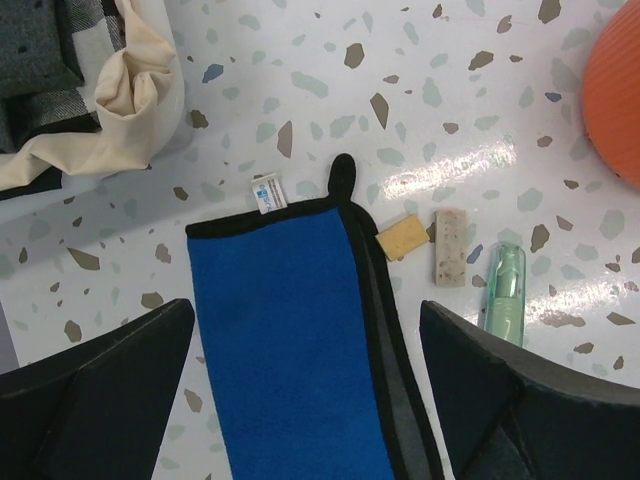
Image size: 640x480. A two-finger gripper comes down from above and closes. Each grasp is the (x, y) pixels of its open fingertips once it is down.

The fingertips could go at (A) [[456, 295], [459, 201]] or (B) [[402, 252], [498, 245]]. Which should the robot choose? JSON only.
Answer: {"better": "A", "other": "blocked"}

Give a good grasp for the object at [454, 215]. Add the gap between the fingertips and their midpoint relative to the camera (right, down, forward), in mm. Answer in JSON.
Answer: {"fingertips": [[430, 300], [469, 196]], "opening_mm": 80, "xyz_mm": [89, 4, 281]}

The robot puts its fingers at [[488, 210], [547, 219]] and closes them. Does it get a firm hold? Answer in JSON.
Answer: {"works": false, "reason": "misses"}

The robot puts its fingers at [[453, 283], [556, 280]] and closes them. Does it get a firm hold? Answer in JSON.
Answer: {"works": false, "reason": "blocked"}

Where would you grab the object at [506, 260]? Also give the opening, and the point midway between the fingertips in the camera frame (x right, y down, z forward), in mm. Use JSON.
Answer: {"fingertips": [[472, 286], [538, 292]], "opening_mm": 46, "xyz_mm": [128, 33, 277]}

